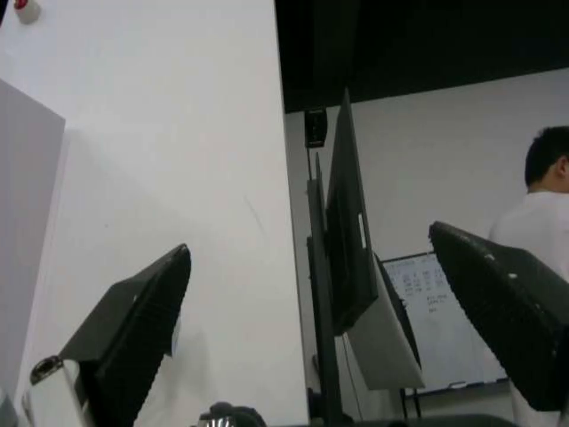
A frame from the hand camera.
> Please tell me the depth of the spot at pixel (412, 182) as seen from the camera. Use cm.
345.7 cm.
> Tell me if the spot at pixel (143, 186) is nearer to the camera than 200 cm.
Yes.
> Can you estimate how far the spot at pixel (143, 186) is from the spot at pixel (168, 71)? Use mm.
386 mm.
